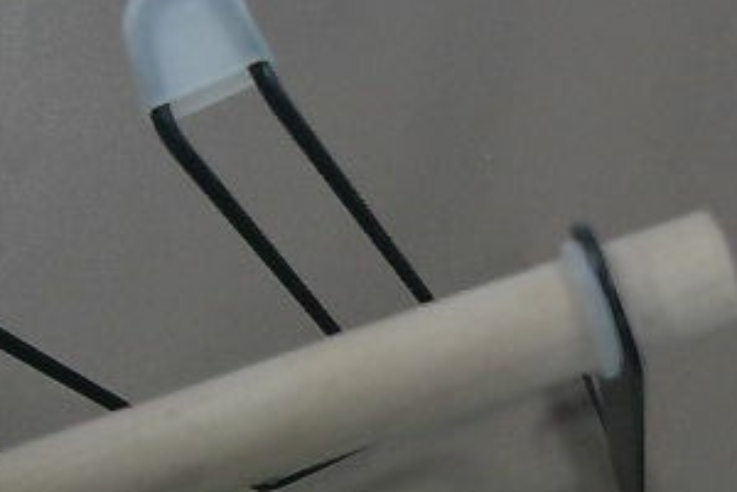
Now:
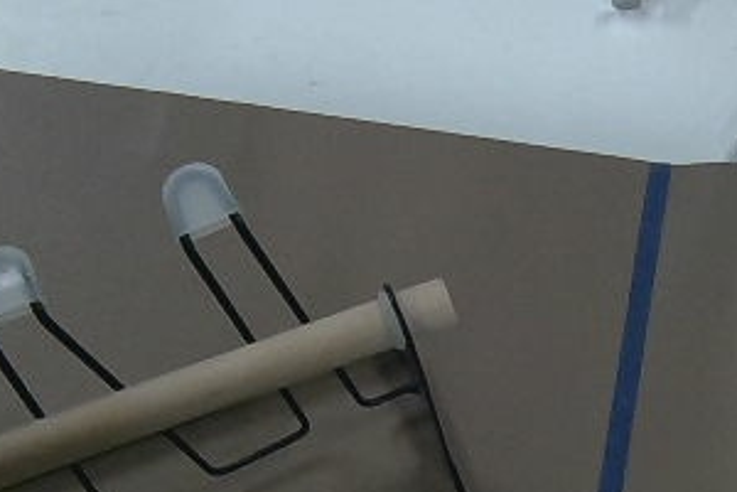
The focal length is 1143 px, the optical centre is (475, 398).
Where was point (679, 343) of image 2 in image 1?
out of view
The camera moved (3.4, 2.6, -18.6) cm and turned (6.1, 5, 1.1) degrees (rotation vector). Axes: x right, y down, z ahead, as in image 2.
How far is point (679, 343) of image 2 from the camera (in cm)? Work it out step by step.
In image 1: out of view, so can't triangulate
Depth by eye: about 50.6 cm
